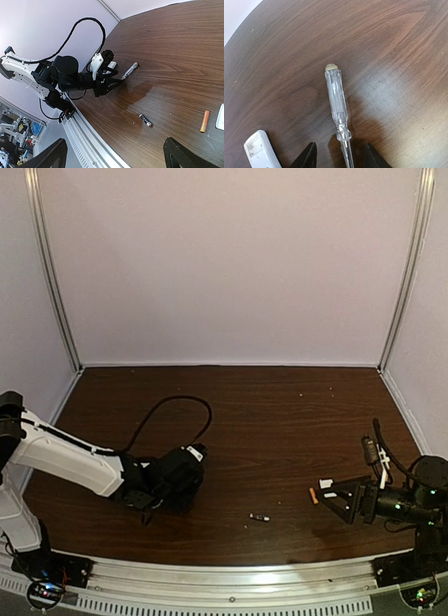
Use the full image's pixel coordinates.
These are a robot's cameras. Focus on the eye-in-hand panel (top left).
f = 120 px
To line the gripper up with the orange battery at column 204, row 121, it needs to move 17.2 centimetres right.
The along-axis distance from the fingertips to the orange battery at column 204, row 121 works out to 6.7 centimetres.
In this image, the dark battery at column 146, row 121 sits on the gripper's right.
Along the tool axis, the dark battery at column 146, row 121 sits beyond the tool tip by 14.7 centimetres.
